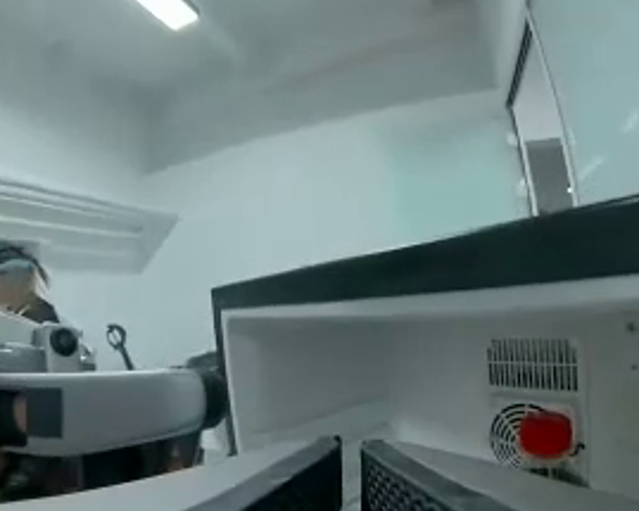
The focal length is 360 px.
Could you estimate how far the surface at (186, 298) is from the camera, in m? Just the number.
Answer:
2.877
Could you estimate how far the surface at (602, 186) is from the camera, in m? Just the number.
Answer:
0.931
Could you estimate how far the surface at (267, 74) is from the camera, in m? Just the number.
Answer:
2.786
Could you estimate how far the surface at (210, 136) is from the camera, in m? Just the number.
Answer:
2.931
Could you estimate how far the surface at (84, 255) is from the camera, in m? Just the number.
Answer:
2.591
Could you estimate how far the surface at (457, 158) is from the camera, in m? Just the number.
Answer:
2.182
